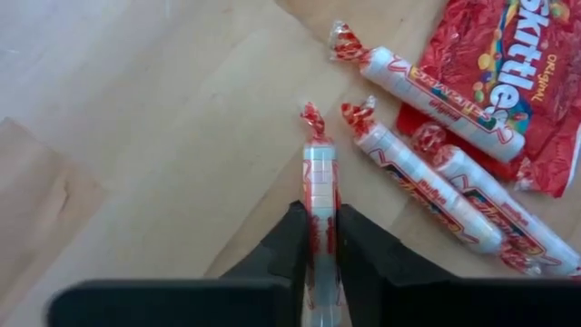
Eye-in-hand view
Prompt: Width of the candy stick @ 386,69 please. Answer in centimetres. Format: JSON
Response: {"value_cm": 1.2}

Prompt: What's the camera's distance to the candy stick @ 386,69, in centimetres? Format: JSON
Response: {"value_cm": 10.4}

Prompt: The candy stick @ 386,69: how long, in centimetres? Format: JSON
Response: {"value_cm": 8.1}

